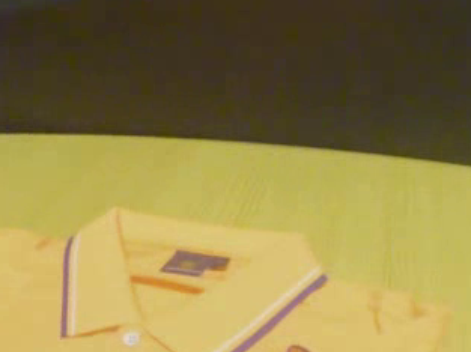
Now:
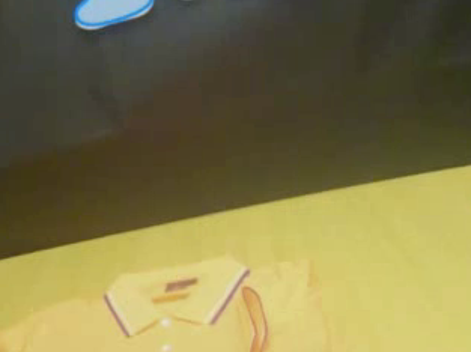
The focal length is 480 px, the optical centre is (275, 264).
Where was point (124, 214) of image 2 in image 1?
[170, 120]
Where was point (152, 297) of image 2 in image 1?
[138, 270]
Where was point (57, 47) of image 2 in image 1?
out of view
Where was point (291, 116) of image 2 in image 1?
out of view
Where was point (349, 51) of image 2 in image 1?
out of view
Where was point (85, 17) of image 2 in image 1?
out of view
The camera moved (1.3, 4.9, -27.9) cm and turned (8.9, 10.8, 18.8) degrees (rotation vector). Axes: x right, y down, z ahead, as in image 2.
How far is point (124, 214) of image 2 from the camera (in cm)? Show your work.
Match in image 1: (170, 120)
Lens distortion: too large to triangulate
Estimated depth ~ 70.6 cm
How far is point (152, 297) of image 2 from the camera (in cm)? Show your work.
Match in image 1: (138, 270)
Lens distortion: too large to triangulate
Estimated depth ~ 55.0 cm
